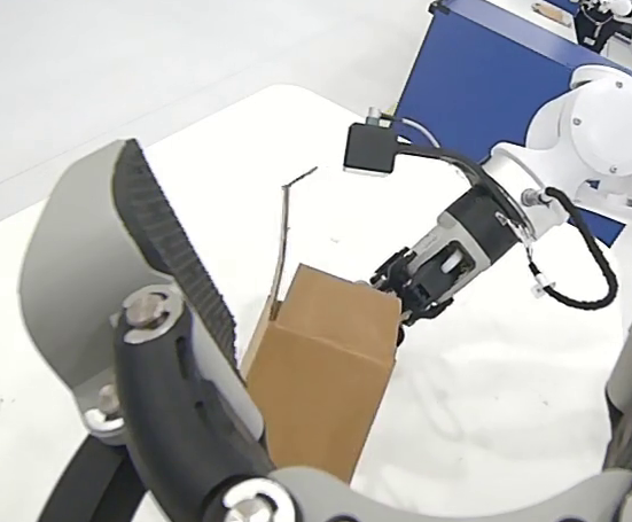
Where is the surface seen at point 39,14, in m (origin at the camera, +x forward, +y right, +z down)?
(2.241, -1.064, -0.946)

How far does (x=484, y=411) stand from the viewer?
51.1 centimetres

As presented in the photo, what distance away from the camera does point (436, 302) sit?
0.39 metres

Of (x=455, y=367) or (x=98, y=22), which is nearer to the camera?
(x=455, y=367)

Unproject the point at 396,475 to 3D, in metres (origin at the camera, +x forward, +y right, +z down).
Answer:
(0.447, 0.062, 0.163)

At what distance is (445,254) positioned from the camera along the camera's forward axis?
383mm

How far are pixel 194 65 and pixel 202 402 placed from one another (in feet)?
7.89

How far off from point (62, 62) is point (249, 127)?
1599 mm

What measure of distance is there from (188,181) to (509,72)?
0.79 meters

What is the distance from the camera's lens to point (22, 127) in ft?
5.75

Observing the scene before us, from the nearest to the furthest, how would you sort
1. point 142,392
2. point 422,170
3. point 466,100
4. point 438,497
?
point 142,392 < point 438,497 < point 422,170 < point 466,100

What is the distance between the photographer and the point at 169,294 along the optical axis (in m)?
0.09

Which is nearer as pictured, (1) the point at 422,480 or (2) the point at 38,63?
(1) the point at 422,480

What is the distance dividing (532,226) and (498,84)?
2.858ft

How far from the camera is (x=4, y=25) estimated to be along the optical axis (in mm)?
2108

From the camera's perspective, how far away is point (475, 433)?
1.609 feet

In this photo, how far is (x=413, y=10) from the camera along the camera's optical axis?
3821 millimetres
